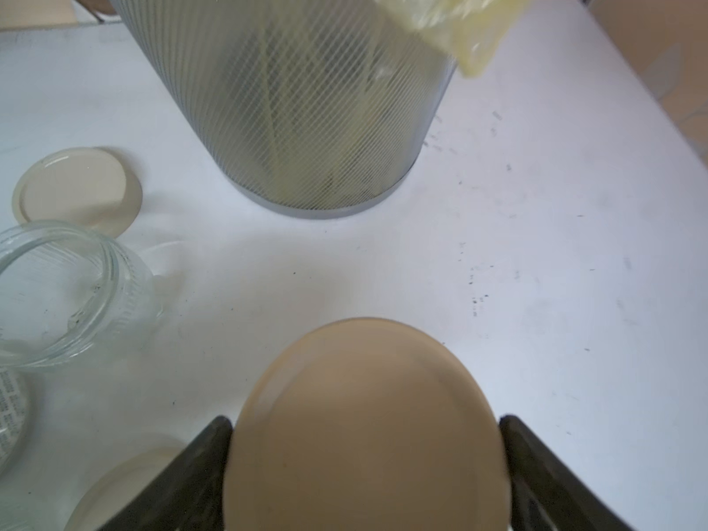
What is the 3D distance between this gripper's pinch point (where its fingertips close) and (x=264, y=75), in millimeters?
154

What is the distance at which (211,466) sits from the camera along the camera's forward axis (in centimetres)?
8.0

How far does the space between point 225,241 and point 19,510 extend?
0.196m

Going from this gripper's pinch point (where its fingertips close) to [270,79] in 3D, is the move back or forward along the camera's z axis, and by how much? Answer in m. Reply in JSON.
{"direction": "forward", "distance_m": 0.053}

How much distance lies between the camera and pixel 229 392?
0.217 m

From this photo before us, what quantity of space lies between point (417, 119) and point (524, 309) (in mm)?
176

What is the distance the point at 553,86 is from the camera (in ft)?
1.161

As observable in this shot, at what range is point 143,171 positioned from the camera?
273mm

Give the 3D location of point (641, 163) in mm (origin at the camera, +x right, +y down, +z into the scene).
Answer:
(329, -109, 322)

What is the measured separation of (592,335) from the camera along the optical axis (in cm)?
25.0

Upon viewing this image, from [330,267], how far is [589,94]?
1.262 feet

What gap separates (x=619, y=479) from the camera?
214mm

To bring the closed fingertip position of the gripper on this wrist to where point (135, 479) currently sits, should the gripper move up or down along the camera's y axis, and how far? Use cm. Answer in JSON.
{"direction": "down", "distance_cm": 7.0}

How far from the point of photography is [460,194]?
28.9cm

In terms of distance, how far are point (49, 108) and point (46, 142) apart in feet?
0.125

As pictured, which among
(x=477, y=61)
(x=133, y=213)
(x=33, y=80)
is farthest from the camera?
(x=33, y=80)

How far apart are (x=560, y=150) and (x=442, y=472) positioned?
36.2cm

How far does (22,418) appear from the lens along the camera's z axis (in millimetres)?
198

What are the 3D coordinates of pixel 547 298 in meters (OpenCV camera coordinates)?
(0.174, 0.028, 0.258)

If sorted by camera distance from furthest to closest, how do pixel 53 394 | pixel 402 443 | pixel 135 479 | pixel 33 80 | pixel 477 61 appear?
1. pixel 33 80
2. pixel 53 394
3. pixel 135 479
4. pixel 477 61
5. pixel 402 443

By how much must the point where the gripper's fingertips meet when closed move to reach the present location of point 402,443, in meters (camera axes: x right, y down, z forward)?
(0.009, -0.005, -0.016)

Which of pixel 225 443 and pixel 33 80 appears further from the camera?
pixel 33 80

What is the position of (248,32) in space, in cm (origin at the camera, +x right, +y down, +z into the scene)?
(-4.5, -9.4, 12.9)

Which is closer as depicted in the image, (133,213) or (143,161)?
(133,213)

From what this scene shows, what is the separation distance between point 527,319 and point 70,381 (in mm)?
350

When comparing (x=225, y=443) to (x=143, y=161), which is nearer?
(x=225, y=443)

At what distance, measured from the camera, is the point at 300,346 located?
88 mm
